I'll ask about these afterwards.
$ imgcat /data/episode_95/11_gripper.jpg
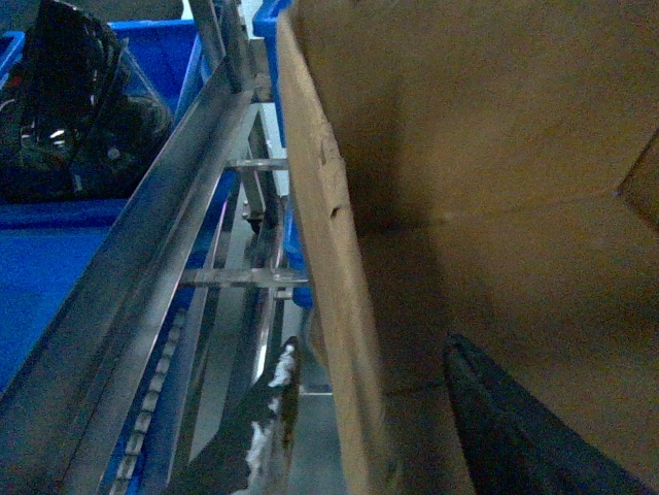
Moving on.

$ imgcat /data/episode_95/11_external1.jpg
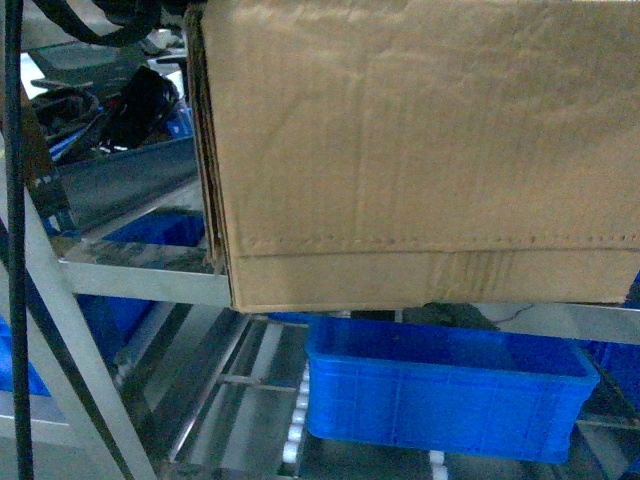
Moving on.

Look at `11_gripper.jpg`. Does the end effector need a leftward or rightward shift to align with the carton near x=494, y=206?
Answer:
right
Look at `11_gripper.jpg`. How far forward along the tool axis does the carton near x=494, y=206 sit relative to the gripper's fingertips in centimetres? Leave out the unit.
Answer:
27.7
